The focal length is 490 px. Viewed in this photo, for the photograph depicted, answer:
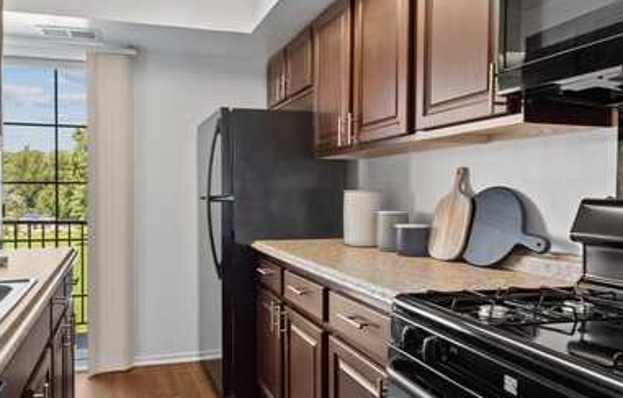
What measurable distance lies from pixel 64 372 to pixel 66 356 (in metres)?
0.07

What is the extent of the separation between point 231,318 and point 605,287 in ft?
5.76

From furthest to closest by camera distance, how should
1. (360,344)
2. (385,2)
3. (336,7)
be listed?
(336,7), (385,2), (360,344)

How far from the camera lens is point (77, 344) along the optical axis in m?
3.44

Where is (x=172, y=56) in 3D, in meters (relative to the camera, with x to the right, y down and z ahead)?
(-0.97, -0.98, 3.29)

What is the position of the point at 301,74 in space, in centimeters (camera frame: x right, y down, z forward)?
(-7, -73, 291)

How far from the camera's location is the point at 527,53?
1.30m

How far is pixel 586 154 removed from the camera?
1.67 meters

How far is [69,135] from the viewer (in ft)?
10.5

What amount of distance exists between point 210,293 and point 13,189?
5.04ft

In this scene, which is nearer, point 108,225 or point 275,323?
point 275,323

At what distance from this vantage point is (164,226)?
3310 millimetres

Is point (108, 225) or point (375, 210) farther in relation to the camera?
point (108, 225)

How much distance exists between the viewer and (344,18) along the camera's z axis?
239 cm

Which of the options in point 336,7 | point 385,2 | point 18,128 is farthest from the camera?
point 18,128

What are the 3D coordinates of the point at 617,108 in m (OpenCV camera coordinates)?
(0.81, -0.25, 1.48)

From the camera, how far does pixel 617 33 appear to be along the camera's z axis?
1.09 meters

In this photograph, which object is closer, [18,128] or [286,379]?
[286,379]

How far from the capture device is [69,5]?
247cm

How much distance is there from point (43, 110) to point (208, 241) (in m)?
1.47

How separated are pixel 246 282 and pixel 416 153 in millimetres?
1097

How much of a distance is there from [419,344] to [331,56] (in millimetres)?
1672

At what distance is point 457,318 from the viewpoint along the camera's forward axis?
1145 mm
